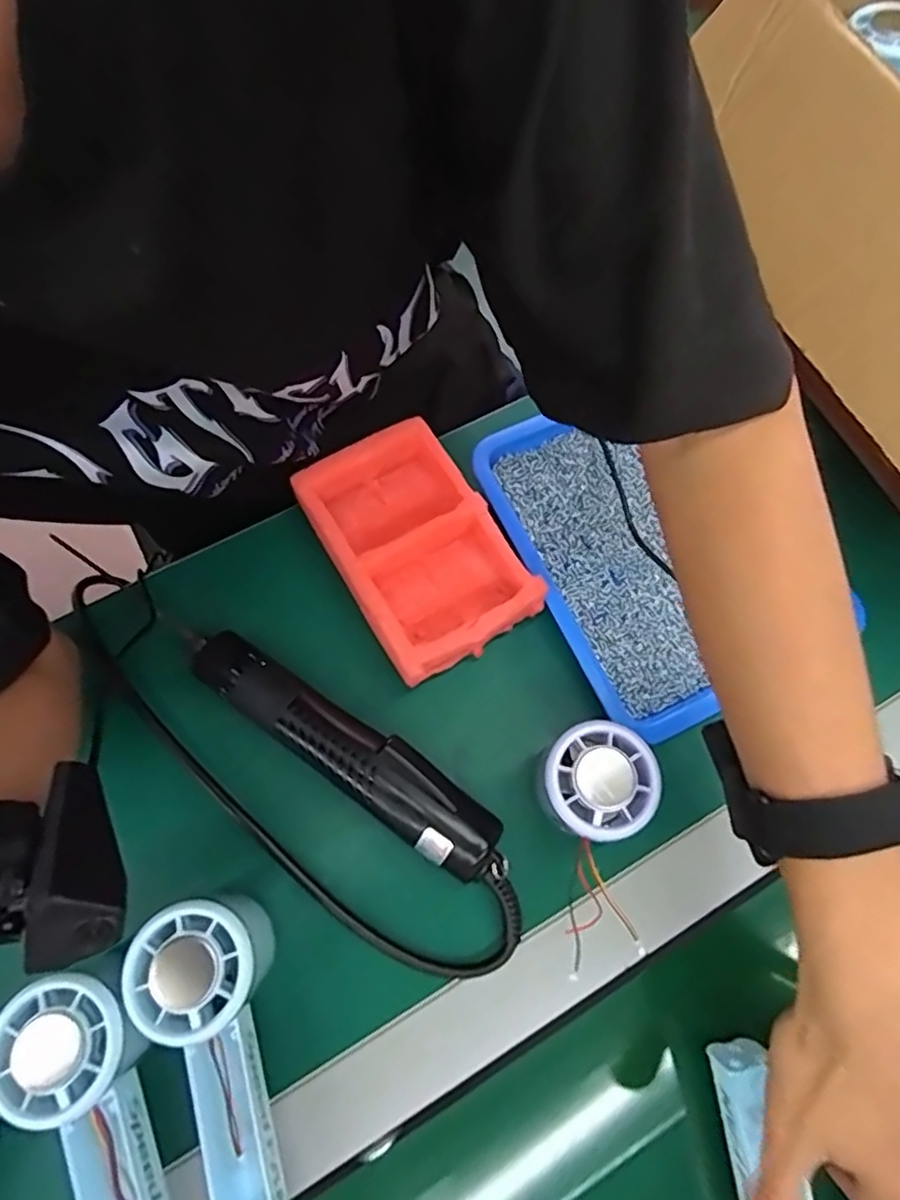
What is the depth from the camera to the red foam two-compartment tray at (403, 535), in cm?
39.2
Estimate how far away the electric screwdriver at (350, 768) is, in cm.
35.7
